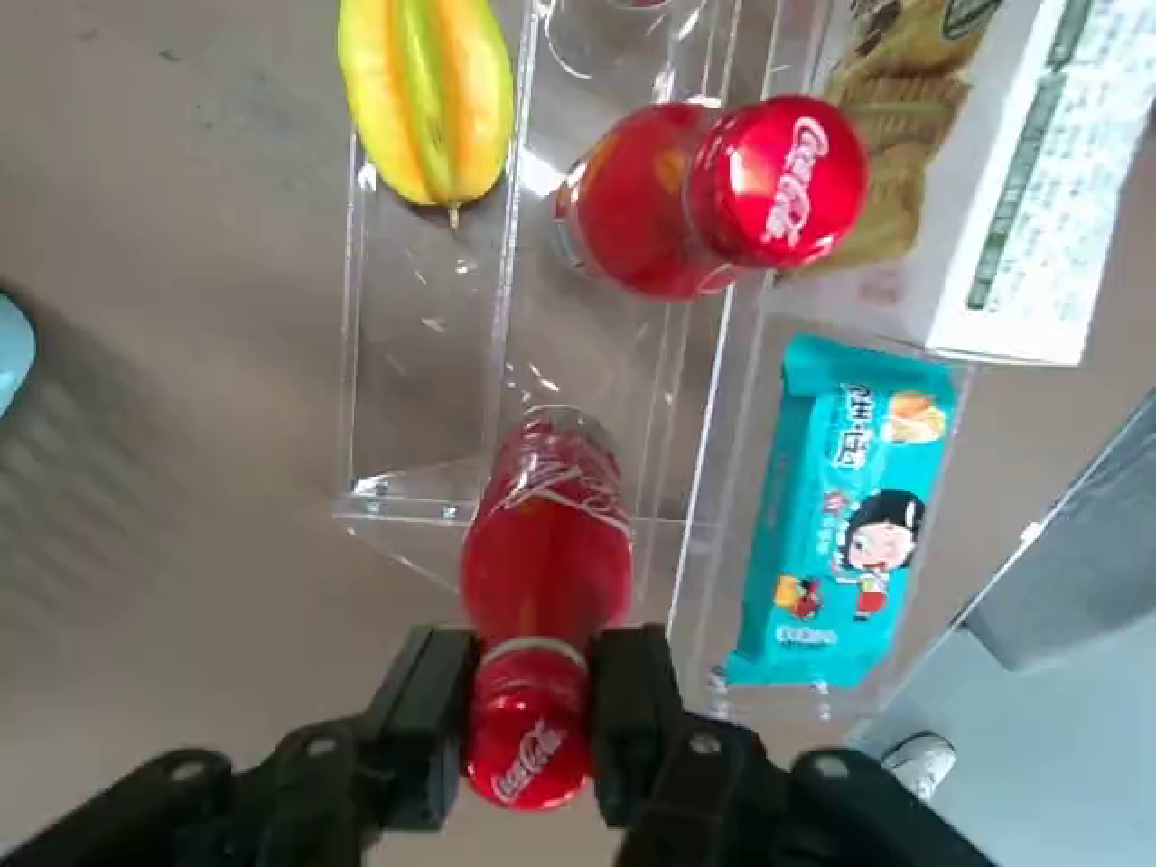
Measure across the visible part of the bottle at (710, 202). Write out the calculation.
True span ≈ 4.3 cm
Opposite edges: (705, 106), (716, 292)
Apparent span = sqrt((716 - 705)^2 + (292 - 106)^2) = 186 px
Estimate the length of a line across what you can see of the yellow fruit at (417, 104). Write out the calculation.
True span ≈ 6.8 cm
Opposite edges: (351, 104), (512, 104)
Apparent span = 512 - 351 = 161 px
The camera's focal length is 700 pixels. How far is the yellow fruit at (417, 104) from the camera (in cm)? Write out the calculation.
Distance = focal length * true span / apparent span = 700 * 6.8 / 161 = 29.6 cm
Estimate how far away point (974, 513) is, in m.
0.442
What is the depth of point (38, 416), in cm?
35.3
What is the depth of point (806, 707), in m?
0.251
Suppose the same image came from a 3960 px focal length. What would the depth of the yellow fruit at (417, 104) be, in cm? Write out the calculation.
Distance = focal length * true span / apparent span = 3960 * 6.8 / 161 = 167.3 cm
